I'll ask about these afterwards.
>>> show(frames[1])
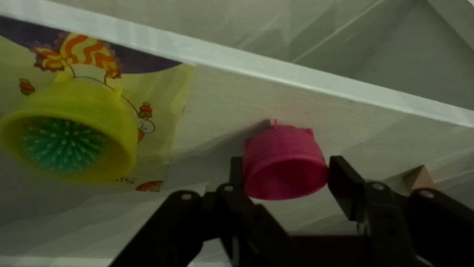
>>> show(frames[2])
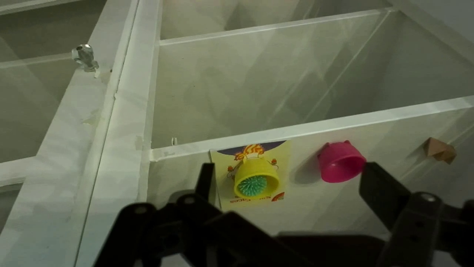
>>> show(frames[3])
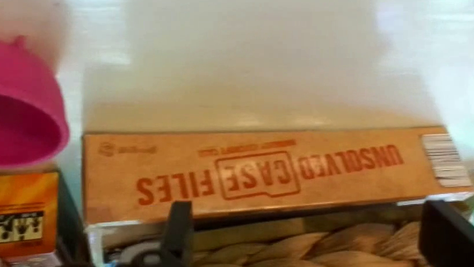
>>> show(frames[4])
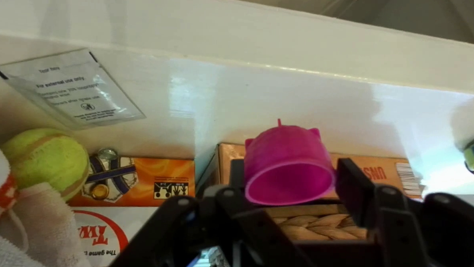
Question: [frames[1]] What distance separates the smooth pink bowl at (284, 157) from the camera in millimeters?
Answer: 154 millimeters

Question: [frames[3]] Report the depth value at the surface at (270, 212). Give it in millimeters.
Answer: 244 millimeters

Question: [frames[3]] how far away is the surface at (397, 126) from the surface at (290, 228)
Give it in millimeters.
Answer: 120 millimeters

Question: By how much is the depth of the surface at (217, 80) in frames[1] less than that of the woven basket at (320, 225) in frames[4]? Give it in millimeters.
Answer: 133 millimeters

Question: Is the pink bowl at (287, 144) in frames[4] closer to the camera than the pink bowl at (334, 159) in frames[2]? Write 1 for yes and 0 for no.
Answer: 1

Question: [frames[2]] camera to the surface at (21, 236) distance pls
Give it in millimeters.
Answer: 225 millimeters

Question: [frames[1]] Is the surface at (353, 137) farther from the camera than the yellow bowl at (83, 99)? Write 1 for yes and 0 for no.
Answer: 1

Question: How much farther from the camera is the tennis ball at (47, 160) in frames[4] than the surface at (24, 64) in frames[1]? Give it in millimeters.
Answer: 87 millimeters

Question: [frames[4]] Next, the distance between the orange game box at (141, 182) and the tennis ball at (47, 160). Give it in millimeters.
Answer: 90 millimeters

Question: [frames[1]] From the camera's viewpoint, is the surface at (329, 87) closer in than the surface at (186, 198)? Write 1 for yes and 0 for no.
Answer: 0

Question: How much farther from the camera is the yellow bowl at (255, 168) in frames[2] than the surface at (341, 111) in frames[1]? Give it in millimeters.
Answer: 157 millimeters

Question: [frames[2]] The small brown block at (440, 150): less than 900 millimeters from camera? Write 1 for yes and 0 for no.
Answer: 1

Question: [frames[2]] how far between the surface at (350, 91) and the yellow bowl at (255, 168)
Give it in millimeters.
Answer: 462 millimeters

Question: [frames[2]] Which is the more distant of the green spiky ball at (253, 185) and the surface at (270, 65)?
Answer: the surface at (270, 65)

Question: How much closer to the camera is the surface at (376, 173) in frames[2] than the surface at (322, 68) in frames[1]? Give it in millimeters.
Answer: 356 millimeters

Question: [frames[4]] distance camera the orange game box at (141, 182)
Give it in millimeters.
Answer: 289 millimeters

